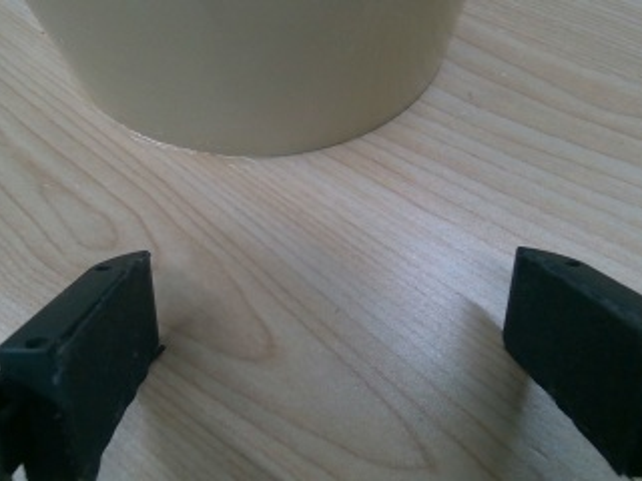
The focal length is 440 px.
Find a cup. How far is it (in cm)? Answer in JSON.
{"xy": [233, 77], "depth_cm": 10.1}
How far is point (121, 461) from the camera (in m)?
0.088
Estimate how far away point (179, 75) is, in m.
0.102
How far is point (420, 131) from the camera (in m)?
0.132
